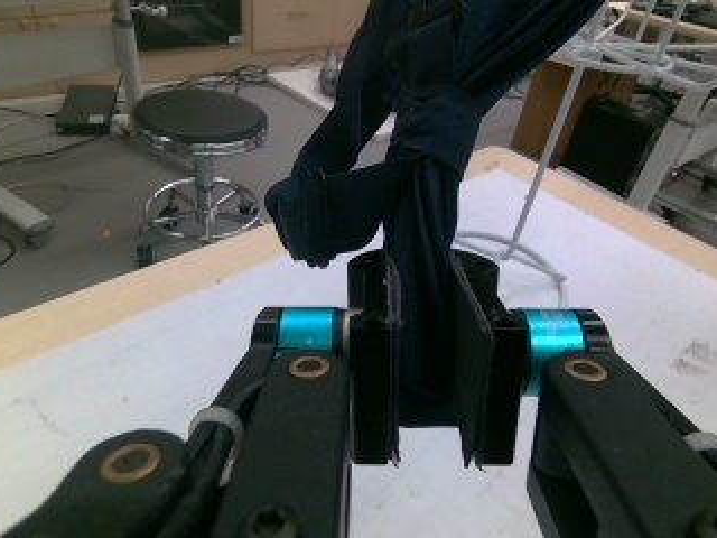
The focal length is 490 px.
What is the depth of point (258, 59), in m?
2.78
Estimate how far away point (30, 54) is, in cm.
147.4
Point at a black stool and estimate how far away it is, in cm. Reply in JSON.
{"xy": [202, 124], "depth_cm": 113.6}
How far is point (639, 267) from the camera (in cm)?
48.7
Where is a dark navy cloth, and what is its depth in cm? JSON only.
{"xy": [440, 57], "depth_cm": 8.8}
